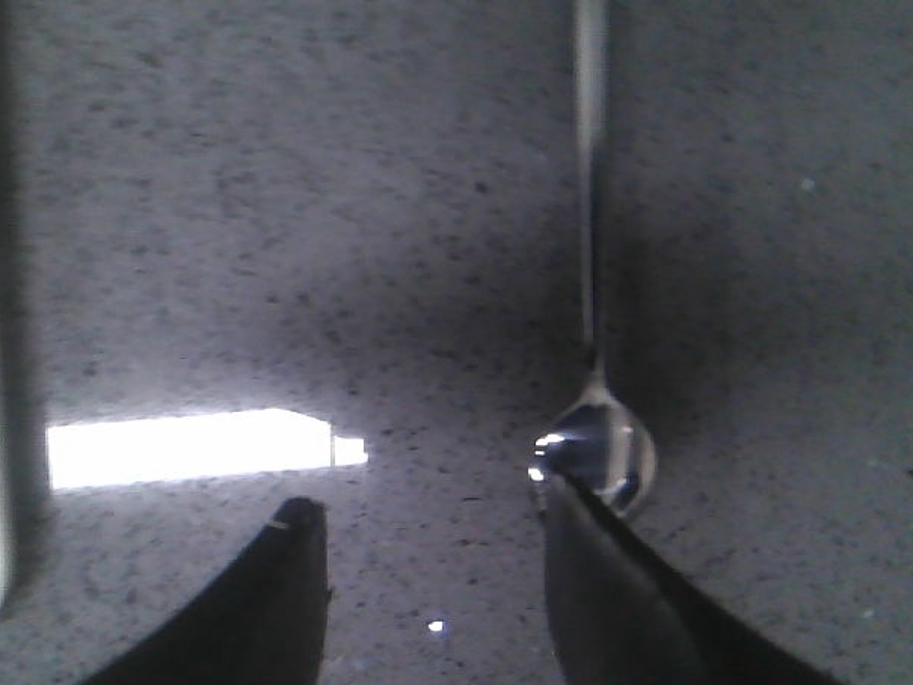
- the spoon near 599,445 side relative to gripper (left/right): right
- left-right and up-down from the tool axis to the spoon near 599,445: 4.8 cm to the right, 3.4 cm down
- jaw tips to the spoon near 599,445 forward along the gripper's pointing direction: 9.7 cm
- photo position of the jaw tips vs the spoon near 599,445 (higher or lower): lower
